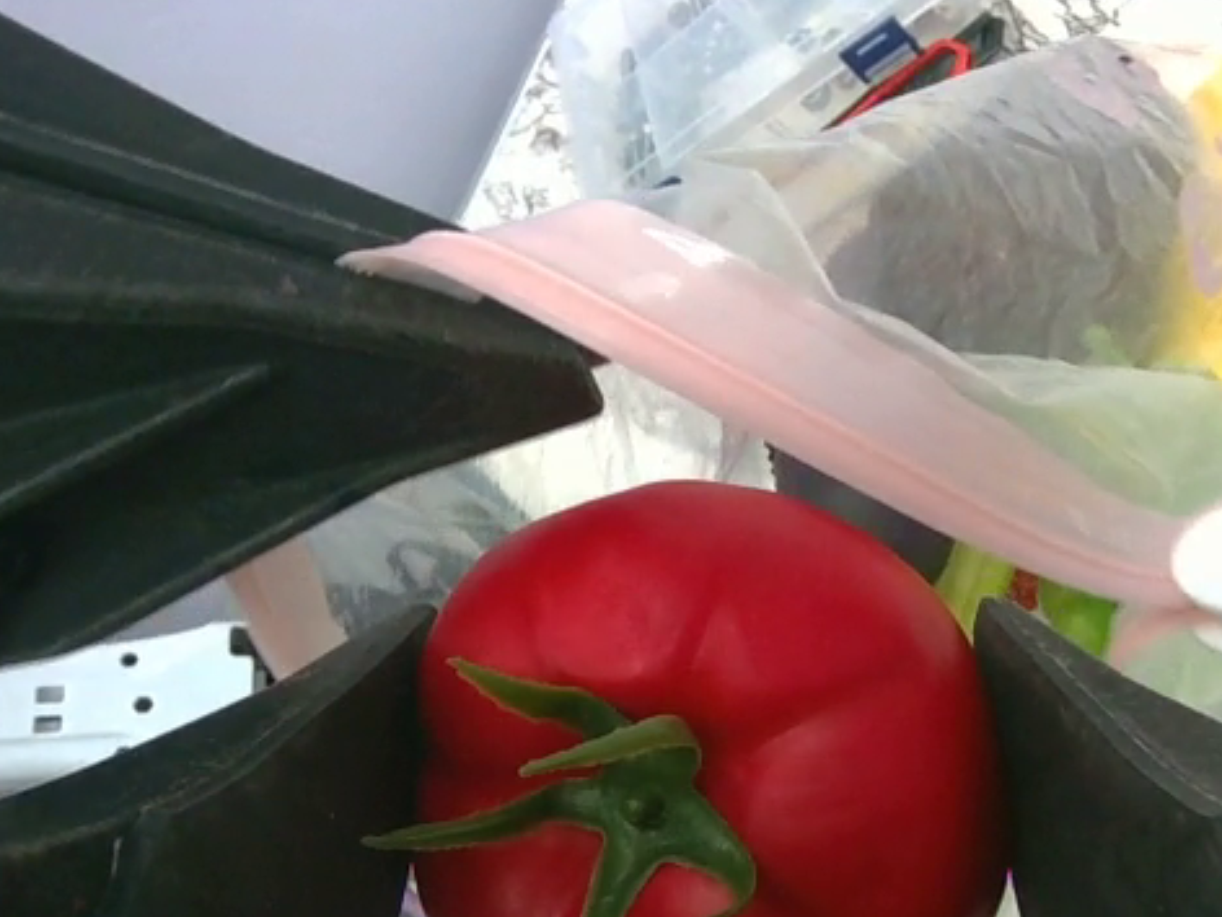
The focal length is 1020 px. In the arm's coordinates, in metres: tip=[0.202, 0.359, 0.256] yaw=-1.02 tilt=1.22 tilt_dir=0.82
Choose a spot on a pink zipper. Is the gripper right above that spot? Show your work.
Pink zipper: at (827, 400)
Going straight down, the gripper lands at: (713, 629)
Gap right in the image: about 0.038 m
Gap up in the image: about 0.019 m
Image right, in the arm's axes = (cos(yaw), sin(yaw)) = (cos(-1.02), sin(-1.02)) = (0.523, -0.852)
Image up, in the arm's axes = (-sin(yaw), cos(yaw)) = (0.852, 0.523)
Move = gap right * image right + gap up * image up = 0.038 * (0.523, -0.852) + 0.019 * (0.852, 0.523) = (0.036, -0.022) m
New position = tip + move = (0.202, 0.359) + (0.036, -0.022) = (0.238, 0.337) m
Length of the move = sqrt(0.036^2 + (-0.022)^2) = 0.042 m
Lined up (within 0.02 m)? 0.042 >= 0.02, so no
